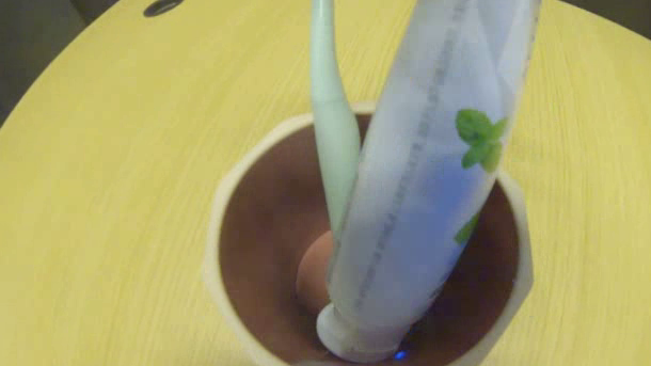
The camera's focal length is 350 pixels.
The depth of the cream cup at (x=231, y=194) is 8.7 centimeters.
In camera coordinates, the spot at (x=299, y=8) has a depth of 29.4 centimeters.
Between the spot at (x=528, y=112) and the spot at (x=482, y=340), the one lying at greater depth is the spot at (x=528, y=112).
Between the spot at (x=589, y=123) and the spot at (x=124, y=336), the one lying at greater depth is the spot at (x=589, y=123).
The spot at (x=285, y=1) appears at a camera distance of 30.3 centimeters.
The distance between the camera and the spot at (x=539, y=156) comes out to 20.4 centimeters.
The cream cup at (x=231, y=194) lies at a distance from the spot at (x=528, y=112) of about 23.0 centimeters.
